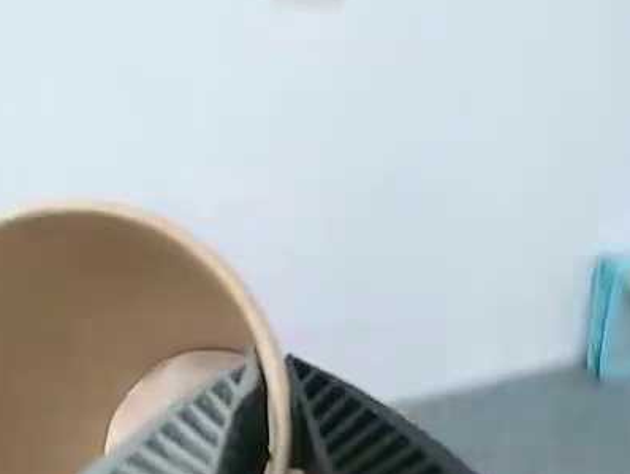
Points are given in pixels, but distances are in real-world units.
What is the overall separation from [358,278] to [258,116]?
0.541 feet

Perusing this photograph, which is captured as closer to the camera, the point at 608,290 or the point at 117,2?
the point at 117,2

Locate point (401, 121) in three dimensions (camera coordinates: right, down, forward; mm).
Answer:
(64, -85, 525)

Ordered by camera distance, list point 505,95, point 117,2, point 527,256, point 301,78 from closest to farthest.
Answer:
point 117,2
point 301,78
point 505,95
point 527,256

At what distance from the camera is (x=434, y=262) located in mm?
598

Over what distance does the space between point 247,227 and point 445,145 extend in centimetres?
16.5

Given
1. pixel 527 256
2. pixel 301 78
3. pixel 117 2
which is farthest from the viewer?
pixel 527 256

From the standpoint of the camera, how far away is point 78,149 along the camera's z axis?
1.489ft

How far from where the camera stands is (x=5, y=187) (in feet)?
1.470

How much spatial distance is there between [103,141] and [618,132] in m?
0.419

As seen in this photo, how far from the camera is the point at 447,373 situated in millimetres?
662

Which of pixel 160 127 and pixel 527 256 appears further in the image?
pixel 527 256

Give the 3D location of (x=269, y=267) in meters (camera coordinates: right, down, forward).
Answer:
(-0.034, 0.023, 0.541)

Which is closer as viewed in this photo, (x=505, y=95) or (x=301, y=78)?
(x=301, y=78)

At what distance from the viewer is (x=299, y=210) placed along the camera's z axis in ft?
1.736

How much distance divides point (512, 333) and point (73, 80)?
0.444m

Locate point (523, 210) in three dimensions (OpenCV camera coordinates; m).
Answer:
(0.178, -0.023, 0.605)

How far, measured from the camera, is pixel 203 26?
446mm

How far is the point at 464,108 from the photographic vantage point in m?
0.540

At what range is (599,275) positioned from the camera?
666 millimetres

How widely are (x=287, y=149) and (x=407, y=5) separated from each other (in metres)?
0.128

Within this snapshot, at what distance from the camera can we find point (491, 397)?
660 mm

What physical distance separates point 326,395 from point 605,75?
0.539 meters
